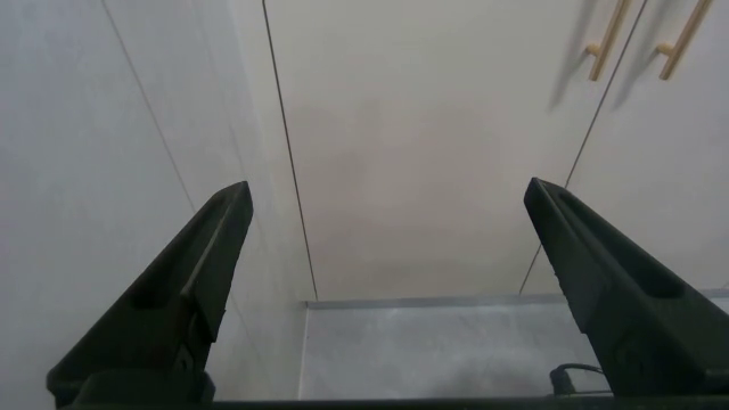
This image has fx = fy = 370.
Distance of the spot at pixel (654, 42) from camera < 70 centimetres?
yes
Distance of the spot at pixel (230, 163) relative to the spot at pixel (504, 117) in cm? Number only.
32.8
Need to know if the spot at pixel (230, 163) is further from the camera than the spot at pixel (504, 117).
no
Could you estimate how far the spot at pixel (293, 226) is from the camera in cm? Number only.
57.7
